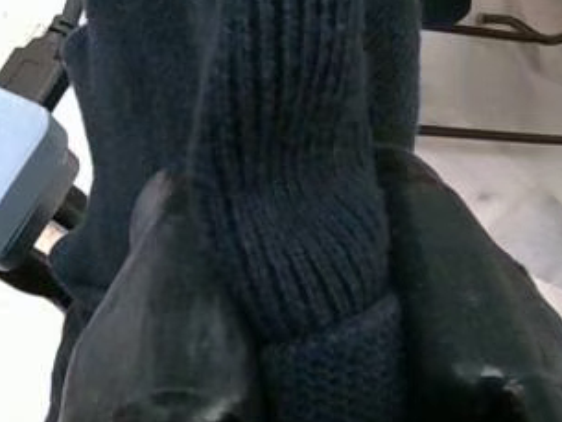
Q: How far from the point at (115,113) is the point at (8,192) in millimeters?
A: Roughly 109 mm.
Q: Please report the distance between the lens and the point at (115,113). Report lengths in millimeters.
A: Roughly 130 mm.
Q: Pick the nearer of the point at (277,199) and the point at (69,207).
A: The point at (277,199).
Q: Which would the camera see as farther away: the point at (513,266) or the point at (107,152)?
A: The point at (107,152).
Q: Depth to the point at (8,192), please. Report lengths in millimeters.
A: Roughly 223 mm.
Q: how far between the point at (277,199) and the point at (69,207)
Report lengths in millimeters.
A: Roughly 227 mm.
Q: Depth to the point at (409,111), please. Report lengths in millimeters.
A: Roughly 96 mm.
